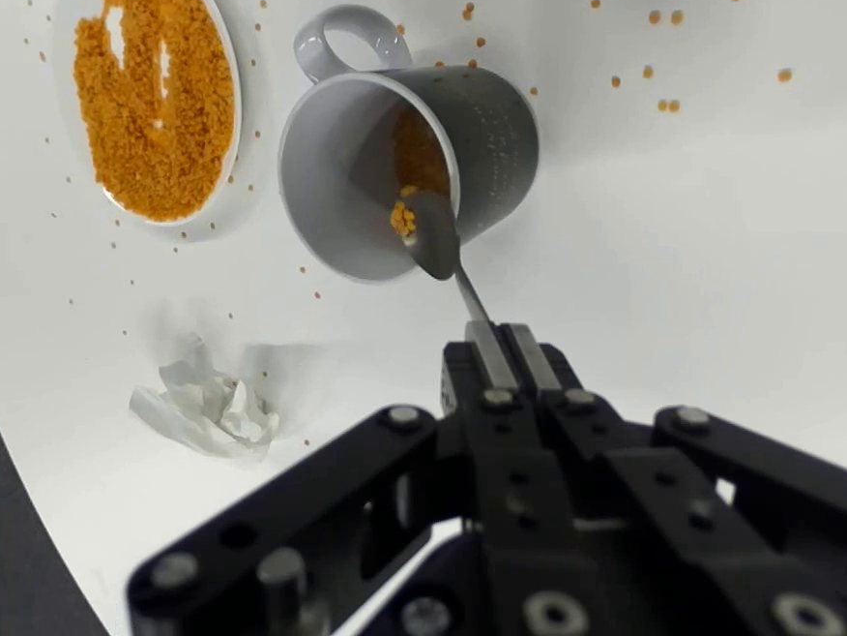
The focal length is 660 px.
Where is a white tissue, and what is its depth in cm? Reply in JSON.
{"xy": [209, 411], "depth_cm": 50.7}
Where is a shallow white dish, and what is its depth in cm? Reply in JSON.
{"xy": [80, 8], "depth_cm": 46.7}
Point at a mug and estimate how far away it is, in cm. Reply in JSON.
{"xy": [337, 160], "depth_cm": 32.3}
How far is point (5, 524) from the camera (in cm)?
279.8
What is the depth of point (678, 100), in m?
0.290
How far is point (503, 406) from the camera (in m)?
0.120
